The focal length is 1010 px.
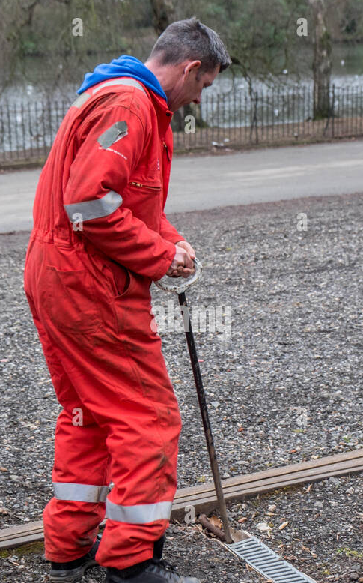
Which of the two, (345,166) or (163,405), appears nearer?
(163,405)

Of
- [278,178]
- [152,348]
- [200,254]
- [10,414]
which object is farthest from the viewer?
[278,178]

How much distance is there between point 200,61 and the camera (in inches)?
142

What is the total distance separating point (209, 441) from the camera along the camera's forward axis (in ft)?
13.5

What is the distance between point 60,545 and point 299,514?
117 centimetres

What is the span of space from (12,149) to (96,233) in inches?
750

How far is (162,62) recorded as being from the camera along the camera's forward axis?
3639 millimetres

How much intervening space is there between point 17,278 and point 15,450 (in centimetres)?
437

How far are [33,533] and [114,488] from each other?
87cm

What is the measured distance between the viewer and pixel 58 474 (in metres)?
3.81

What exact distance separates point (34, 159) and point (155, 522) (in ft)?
53.6

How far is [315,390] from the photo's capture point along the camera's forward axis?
6.06m

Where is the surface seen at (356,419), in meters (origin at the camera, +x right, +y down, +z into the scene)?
(0.98, 0.71, 5.57)

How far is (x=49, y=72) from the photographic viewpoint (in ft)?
70.8

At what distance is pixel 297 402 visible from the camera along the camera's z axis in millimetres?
5867

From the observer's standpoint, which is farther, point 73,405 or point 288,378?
point 288,378

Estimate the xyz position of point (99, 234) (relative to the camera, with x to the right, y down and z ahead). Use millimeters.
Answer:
(-274, -187, 3379)

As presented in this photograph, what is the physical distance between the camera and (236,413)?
18.8ft

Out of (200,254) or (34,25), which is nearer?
(200,254)

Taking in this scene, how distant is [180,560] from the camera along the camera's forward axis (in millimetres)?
4052

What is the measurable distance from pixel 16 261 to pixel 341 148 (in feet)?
36.7

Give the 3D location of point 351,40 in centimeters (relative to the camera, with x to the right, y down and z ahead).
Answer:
(551, -809, 3315)

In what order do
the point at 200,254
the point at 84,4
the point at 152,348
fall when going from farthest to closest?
the point at 84,4 > the point at 200,254 > the point at 152,348
